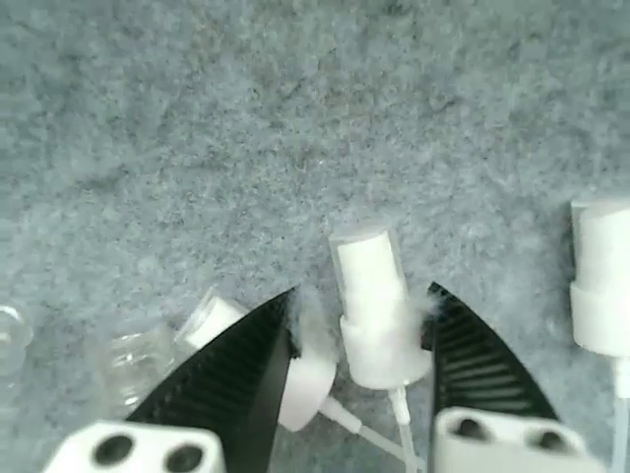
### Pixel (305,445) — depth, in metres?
0.14

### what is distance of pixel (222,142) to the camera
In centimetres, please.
12

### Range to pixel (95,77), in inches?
5

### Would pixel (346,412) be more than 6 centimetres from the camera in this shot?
yes

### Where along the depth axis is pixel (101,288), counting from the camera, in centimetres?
13

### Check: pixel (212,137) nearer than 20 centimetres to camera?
yes

